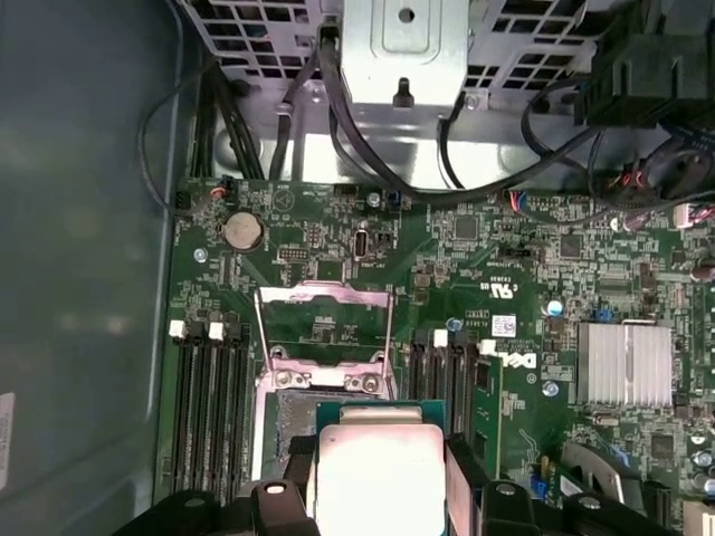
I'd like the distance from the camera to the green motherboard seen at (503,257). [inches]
9.6 inches
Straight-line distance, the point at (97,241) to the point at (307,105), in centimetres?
14.5 centimetres
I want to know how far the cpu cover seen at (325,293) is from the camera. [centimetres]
23.5 centimetres
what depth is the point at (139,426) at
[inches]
8.8 inches
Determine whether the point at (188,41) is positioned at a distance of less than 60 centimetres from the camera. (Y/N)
Y
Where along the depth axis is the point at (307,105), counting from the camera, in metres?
0.266 metres
